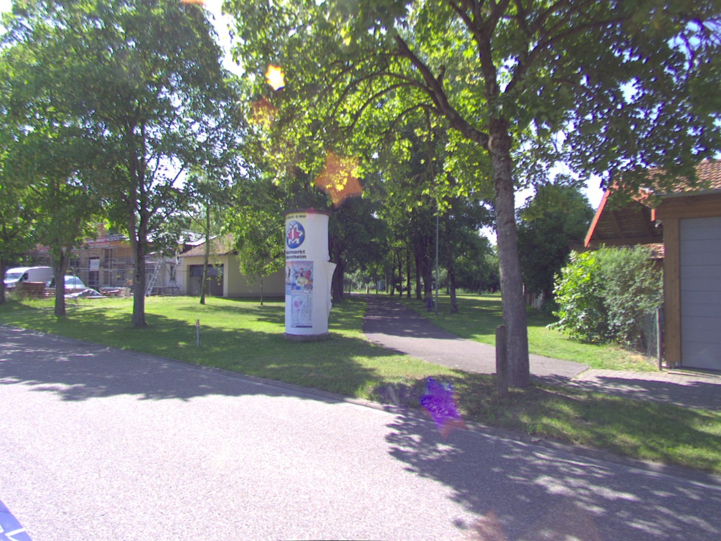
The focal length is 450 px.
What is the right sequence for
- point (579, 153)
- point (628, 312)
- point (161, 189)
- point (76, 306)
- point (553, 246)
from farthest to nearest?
point (76, 306)
point (553, 246)
point (161, 189)
point (628, 312)
point (579, 153)

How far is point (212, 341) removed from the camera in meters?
11.7

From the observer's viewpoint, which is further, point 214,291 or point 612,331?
point 214,291

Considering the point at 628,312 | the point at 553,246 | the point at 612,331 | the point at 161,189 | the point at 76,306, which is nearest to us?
the point at 628,312

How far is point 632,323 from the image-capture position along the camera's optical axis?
10.8 metres

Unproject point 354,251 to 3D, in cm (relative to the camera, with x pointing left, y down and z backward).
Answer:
(34, -103, -2523)

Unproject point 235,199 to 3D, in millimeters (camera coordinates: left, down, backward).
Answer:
(4012, -2181, -14107)

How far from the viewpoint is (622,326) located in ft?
36.9

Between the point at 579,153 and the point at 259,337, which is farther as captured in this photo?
the point at 259,337

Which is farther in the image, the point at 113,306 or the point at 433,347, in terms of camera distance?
the point at 113,306

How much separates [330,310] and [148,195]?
6394 millimetres

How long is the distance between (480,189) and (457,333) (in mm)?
5467

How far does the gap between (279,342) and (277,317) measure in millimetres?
8672

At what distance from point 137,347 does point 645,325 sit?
38.1 ft

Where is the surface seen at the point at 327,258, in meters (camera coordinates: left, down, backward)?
(0.87, -0.31, -11.84)

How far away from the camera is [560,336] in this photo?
1286 cm

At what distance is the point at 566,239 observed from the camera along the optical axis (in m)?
20.5

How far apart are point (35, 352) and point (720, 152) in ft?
43.5

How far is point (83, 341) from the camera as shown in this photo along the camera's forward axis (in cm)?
1185

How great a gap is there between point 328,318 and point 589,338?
6740 mm

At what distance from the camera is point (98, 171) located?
435 inches

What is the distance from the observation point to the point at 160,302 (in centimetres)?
2806

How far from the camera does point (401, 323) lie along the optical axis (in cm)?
1840
